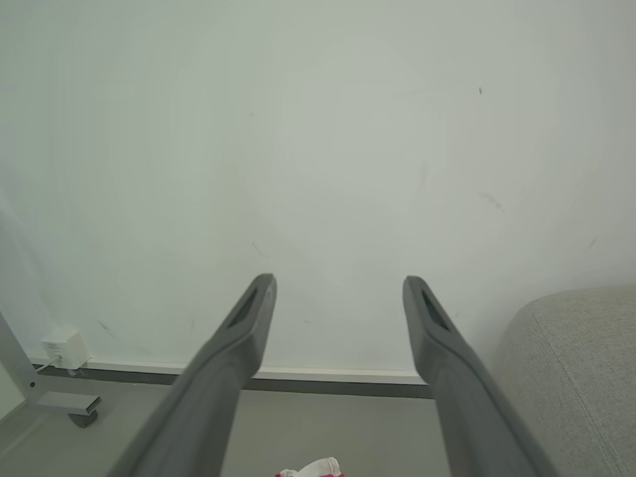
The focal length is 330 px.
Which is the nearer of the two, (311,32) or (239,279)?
(311,32)

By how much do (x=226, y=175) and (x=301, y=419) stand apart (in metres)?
0.534

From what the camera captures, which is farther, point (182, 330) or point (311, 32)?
point (182, 330)

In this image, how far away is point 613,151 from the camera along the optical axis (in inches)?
17.29

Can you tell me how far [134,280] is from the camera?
760 millimetres

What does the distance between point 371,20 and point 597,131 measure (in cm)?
36.3

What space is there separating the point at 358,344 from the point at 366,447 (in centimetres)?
19.8

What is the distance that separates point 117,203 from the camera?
2.281 ft

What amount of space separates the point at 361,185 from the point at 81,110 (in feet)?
1.793

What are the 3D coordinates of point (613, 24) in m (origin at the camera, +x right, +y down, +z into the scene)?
(0.385, -0.281, 0.393)

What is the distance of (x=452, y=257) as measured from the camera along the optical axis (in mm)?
556

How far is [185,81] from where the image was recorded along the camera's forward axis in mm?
573

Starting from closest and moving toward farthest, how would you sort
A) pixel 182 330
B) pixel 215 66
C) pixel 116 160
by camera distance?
pixel 215 66, pixel 116 160, pixel 182 330

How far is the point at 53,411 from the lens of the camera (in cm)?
74.8

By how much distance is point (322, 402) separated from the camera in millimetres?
716

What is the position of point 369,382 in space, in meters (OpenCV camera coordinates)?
(0.112, 0.324, 0.696)

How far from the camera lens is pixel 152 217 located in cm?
68.6

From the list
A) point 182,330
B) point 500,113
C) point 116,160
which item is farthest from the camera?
point 182,330

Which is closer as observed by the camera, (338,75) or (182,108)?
(338,75)

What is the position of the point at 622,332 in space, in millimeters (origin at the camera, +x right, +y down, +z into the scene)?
(314, 96, 296)

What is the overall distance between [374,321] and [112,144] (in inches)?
24.19

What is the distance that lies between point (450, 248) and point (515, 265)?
11.6cm

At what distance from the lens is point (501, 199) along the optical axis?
1.649 feet
